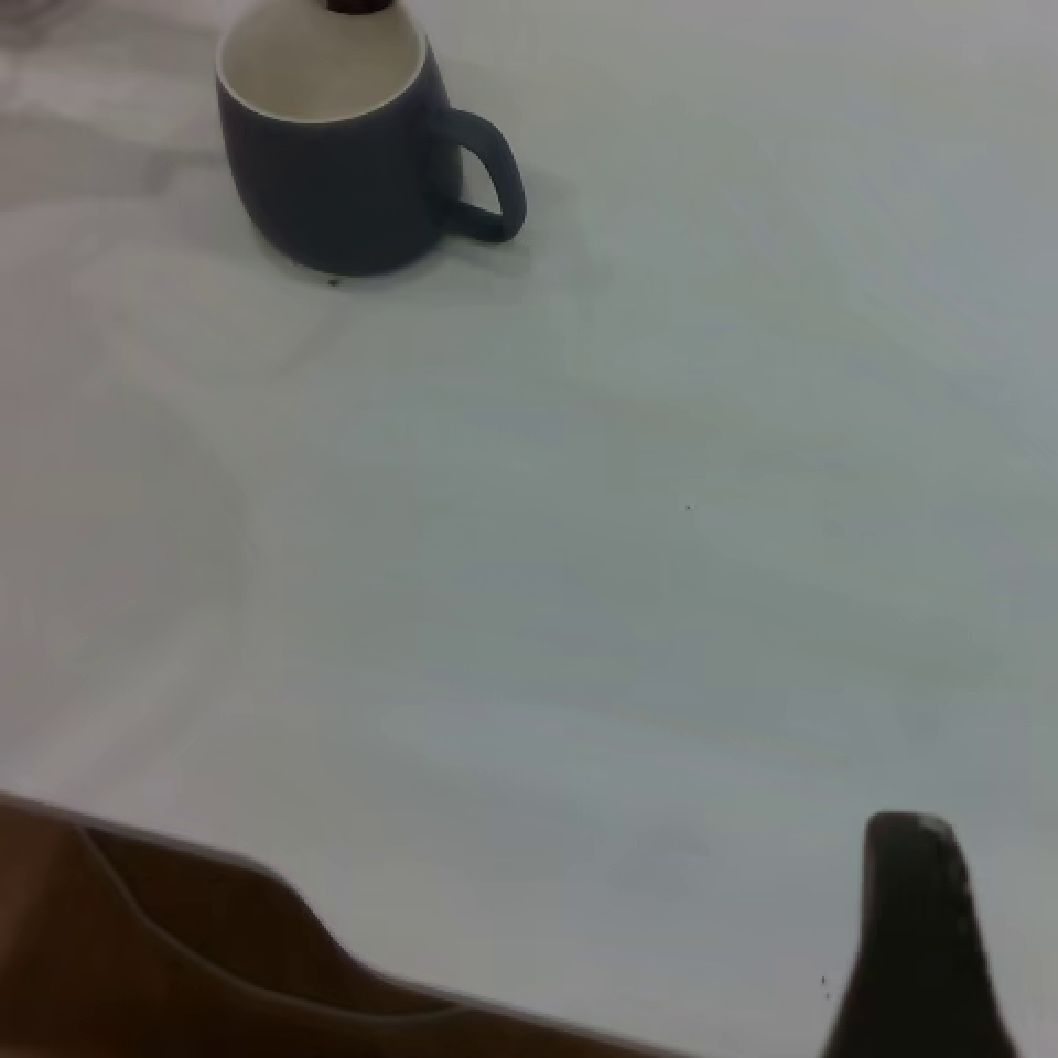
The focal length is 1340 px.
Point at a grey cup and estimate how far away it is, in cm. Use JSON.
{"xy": [344, 144], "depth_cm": 50.8}
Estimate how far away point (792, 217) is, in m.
0.602
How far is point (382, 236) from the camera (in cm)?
55.4
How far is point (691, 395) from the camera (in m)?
0.553
